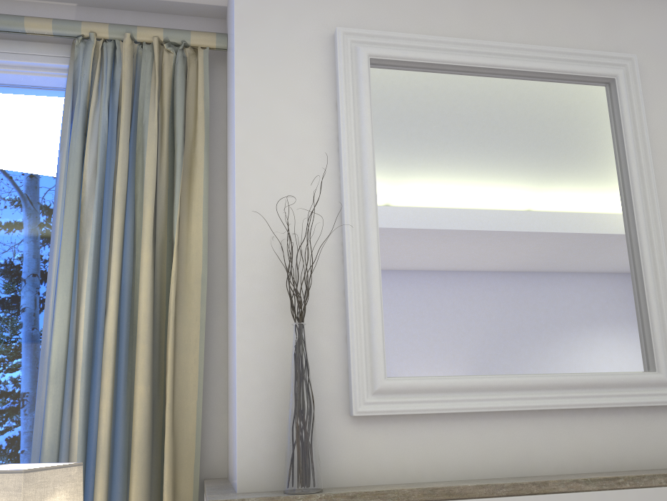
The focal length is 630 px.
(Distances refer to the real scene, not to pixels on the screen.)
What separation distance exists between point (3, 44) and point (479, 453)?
1689 mm

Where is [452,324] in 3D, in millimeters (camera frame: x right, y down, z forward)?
(277, 172, 1472)

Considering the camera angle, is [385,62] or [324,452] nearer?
[324,452]

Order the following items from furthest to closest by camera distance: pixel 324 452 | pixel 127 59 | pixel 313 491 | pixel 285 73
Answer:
pixel 127 59
pixel 285 73
pixel 324 452
pixel 313 491

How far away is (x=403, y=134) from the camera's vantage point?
157 cm

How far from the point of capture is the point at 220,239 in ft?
5.95

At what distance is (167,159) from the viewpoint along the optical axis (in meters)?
1.78

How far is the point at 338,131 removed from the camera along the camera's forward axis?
1.55m

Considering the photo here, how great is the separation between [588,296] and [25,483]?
1316 millimetres

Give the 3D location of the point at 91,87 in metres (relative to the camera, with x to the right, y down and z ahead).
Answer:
(-0.68, -0.45, 1.79)

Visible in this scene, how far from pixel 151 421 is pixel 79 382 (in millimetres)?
200

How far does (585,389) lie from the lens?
149cm

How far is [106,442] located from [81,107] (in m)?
0.90

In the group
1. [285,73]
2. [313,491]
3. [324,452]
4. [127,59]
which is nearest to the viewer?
[313,491]

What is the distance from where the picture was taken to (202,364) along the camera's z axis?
1.65 meters

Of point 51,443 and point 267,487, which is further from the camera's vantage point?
point 51,443

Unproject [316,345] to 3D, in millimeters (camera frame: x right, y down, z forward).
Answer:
(-37, 212, 1402)

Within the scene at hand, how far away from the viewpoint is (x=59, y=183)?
1717 mm

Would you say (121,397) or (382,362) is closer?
(382,362)

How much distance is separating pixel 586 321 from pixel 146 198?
117cm

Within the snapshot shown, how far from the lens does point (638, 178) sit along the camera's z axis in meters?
1.66

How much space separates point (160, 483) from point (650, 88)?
1.69 meters

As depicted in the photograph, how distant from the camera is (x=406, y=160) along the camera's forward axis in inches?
61.3
